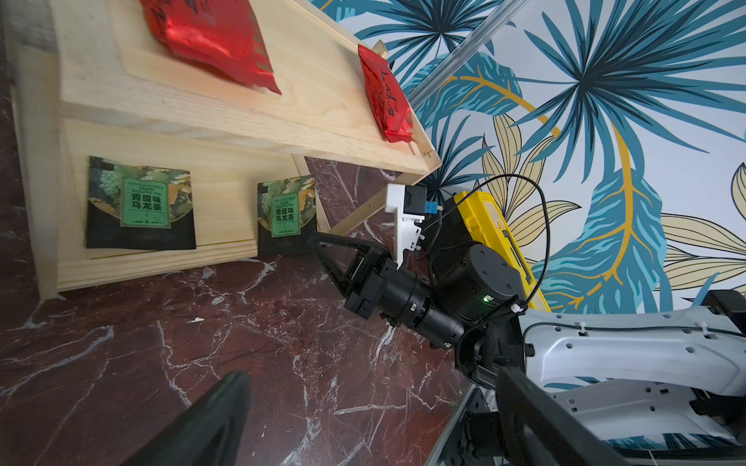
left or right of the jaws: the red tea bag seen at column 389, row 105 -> right
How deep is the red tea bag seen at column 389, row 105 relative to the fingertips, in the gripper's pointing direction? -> ~9.2 inches
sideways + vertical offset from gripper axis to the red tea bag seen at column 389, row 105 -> 0.7 inches to the right, 3.0 inches up
